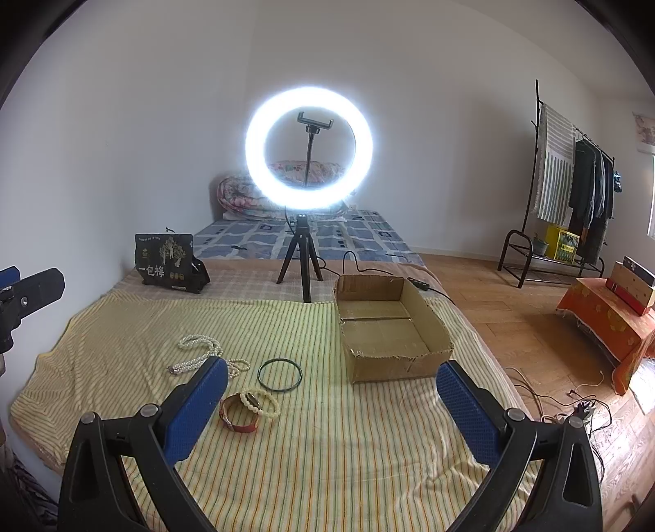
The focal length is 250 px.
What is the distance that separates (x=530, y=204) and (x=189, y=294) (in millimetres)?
2158

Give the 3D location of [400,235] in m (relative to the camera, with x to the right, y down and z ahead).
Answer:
(0.555, -0.381, 1.896)

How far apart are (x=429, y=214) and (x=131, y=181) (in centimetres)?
189.6

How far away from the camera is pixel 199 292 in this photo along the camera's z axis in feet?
1.89

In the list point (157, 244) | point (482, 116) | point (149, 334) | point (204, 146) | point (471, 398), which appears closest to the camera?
point (471, 398)

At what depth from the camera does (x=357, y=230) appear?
4.111 feet

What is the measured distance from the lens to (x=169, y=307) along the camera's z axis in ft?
1.64

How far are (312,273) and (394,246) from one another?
19.33 inches

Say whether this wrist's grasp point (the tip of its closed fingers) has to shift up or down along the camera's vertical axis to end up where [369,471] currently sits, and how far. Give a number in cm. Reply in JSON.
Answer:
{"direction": "down", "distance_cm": 18.5}

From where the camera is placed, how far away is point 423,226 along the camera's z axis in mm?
1861

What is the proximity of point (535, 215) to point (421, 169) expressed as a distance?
97.4 cm

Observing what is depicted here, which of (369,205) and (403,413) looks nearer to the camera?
(403,413)

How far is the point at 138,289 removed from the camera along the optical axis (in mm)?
555

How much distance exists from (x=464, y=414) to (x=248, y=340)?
41.5 centimetres

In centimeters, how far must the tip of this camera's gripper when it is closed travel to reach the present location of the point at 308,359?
29.5

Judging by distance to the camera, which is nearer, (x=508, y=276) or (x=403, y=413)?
(x=403, y=413)

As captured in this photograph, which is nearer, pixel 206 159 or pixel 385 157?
pixel 206 159

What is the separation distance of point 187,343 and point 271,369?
169mm

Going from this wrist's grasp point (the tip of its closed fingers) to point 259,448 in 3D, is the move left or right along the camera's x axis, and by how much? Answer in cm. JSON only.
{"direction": "left", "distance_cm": 8.8}

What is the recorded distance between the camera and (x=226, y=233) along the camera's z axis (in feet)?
3.59

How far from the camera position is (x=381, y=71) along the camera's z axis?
1.29 meters

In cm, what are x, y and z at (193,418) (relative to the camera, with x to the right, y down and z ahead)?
(-4.8, 4.7, 7.0)

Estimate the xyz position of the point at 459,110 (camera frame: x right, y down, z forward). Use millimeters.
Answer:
(984, -1323, 1387)

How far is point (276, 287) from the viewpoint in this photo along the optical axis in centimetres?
62.6

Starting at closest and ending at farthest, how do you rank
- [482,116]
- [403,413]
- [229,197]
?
[403,413]
[229,197]
[482,116]

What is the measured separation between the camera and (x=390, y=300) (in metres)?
0.58

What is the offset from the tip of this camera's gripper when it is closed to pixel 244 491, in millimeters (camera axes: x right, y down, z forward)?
(-97, 195, 69)
